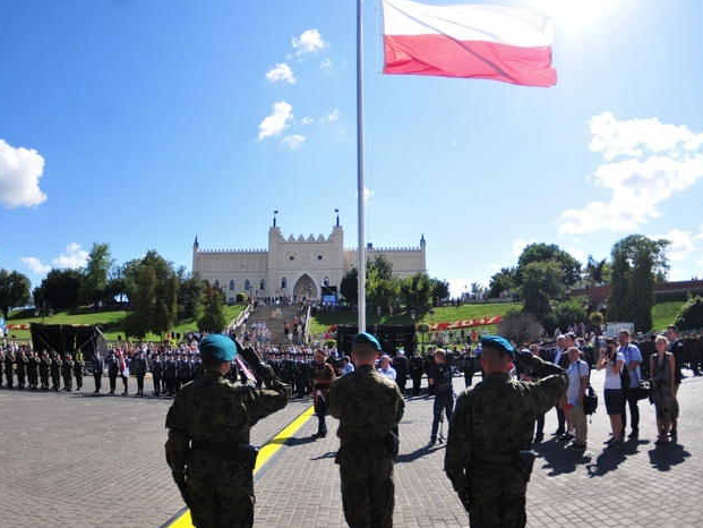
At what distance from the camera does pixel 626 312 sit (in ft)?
147

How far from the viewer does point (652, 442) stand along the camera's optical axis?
8403mm

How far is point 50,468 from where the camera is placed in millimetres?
7717

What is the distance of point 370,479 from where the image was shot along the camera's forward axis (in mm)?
3865

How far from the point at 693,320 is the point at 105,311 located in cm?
7485

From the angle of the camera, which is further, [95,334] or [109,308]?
[109,308]

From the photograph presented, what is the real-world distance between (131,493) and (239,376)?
9899 millimetres

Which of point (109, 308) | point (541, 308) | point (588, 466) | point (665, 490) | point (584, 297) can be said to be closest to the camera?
point (665, 490)

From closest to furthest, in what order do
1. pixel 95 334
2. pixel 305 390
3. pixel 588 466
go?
pixel 588 466 < pixel 305 390 < pixel 95 334

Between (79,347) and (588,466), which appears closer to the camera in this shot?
(588,466)

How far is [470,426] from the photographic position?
3514 millimetres

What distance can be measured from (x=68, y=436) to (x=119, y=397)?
29.5ft

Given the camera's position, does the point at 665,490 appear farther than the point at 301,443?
No

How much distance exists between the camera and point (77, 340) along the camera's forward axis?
27.6 metres

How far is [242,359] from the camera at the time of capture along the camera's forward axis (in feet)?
13.7

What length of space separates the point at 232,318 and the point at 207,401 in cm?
6122

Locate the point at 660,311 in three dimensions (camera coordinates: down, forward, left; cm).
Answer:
(500, 5228, -3273)

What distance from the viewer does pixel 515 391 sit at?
11.5 feet

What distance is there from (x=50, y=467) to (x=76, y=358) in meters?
17.0

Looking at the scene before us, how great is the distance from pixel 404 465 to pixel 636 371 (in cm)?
462

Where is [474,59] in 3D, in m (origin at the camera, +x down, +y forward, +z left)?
(-4.33, 10.65, -2.62)

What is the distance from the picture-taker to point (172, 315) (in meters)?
42.3

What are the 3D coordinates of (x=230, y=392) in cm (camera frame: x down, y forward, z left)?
(93, 364, 87)
